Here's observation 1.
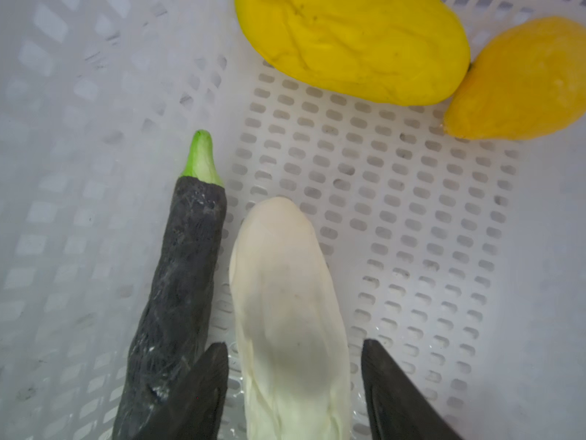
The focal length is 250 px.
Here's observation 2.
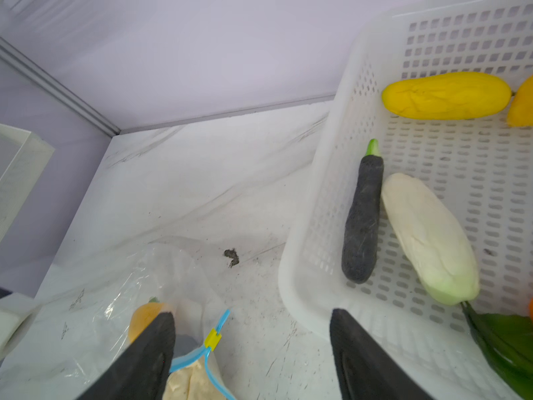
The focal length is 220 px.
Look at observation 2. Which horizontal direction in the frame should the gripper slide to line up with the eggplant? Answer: right
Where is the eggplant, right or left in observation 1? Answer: left
